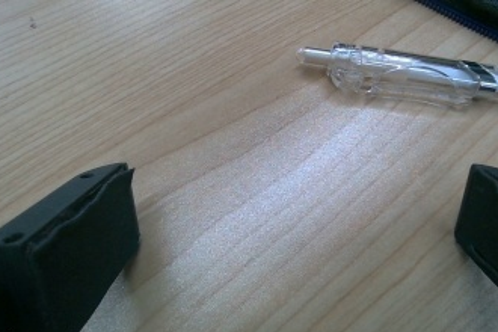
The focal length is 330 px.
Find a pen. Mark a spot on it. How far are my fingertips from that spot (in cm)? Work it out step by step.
Where the fingertips would meet: pixel (305, 187), depth ≈ 11.2 cm
Pen: pixel (445, 74), depth ≈ 11.0 cm
Ahead = object depth - fingertip depth = 11.0 - 11.2 = -0.2 cm
Right of the fingertips ≈ 4.8 cm
Down from the fingertips ≈ -3.8 cm
Distance = √(ahead² + right² + down²) = √((-0.2)² + 4.8² + (-3.8)²) = 6.1 cm
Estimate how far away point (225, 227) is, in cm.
9.8
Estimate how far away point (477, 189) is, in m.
0.079
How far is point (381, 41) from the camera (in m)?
0.127
